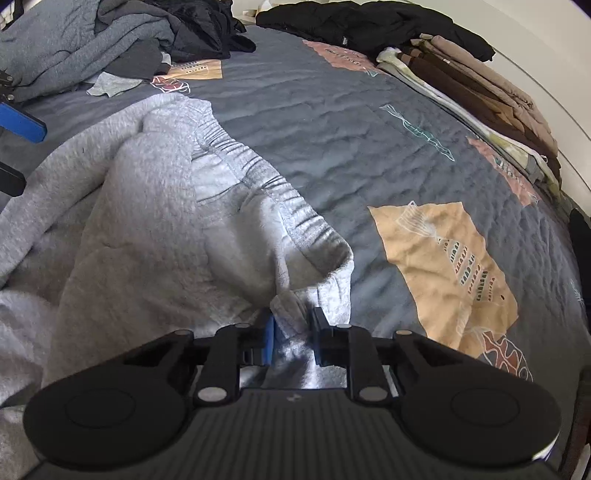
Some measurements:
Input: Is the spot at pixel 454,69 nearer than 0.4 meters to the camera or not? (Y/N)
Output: N
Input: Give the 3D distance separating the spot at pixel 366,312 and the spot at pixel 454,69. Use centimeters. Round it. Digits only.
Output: 79
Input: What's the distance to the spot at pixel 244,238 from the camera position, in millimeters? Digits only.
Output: 177
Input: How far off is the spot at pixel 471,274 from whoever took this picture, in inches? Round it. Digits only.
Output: 10
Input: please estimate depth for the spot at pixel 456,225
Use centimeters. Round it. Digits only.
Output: 30
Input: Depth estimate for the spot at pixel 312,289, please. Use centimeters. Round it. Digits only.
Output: 15
